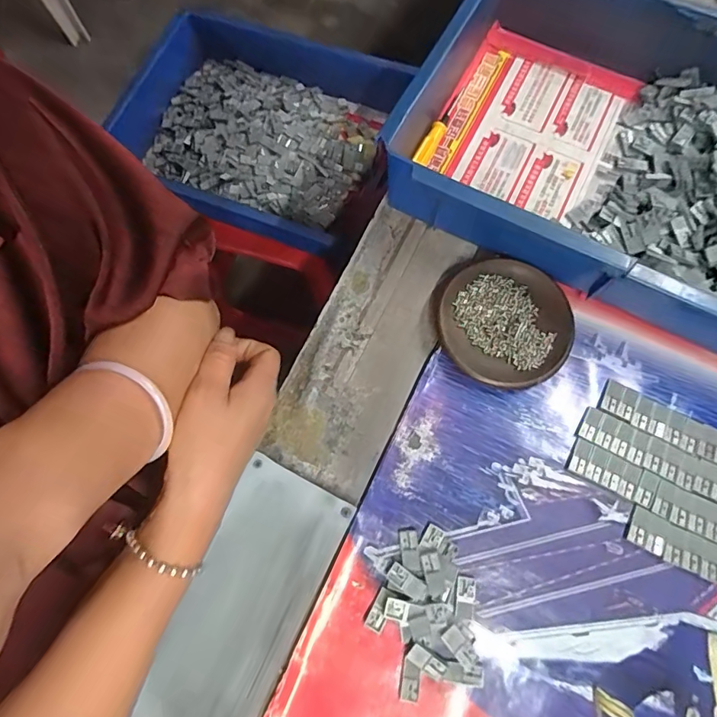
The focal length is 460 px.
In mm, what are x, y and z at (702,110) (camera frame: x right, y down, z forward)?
(323, -232, 431)

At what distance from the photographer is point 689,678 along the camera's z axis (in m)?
0.32

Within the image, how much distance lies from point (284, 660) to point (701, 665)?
11.72 inches

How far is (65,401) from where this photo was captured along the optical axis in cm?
21.9

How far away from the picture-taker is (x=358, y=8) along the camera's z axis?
146.2 cm

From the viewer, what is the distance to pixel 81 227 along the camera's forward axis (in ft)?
0.81

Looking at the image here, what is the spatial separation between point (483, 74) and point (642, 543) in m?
0.47

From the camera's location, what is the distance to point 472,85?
47.7 cm

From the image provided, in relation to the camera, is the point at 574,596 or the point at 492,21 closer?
the point at 574,596

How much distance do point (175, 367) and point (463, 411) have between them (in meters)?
0.23

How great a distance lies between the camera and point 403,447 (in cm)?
36.8

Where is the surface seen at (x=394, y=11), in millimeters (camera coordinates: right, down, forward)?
(113, -1087, 1433)

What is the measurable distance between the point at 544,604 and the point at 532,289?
0.25 metres

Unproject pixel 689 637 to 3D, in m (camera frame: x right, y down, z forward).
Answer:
(0.240, 0.202, 0.331)

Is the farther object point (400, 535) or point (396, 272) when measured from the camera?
point (396, 272)

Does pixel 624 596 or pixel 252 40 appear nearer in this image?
pixel 624 596

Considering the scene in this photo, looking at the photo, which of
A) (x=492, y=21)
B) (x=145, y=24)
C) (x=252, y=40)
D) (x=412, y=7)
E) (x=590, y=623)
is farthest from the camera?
(x=145, y=24)

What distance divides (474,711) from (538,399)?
23.2 cm

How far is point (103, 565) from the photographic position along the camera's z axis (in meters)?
0.27

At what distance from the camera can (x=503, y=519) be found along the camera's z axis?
0.35 m

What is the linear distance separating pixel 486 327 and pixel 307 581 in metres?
0.25

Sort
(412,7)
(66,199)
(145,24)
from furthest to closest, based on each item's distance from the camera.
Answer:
(145,24) → (412,7) → (66,199)

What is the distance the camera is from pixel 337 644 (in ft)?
1.08
